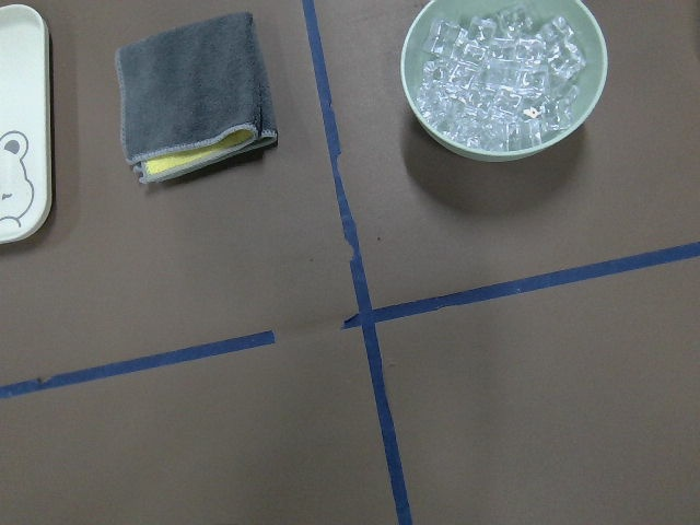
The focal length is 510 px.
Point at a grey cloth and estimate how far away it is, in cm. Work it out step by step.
Position in the image: (193, 81)
Opposite edges: (122, 115), (267, 79)
Size in pixels = sqrt((267 - 122)**2 + (115 - 79)**2) = 149 px
Real size ~ 12.5 cm
Distance = focal length * real size / size in pixels = 510 * 12.5 / 149 = 42.8 cm
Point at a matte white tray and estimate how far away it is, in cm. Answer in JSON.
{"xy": [25, 92], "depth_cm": 45.0}
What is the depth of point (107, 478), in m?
0.38
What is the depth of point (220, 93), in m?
0.41
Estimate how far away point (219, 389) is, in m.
0.38
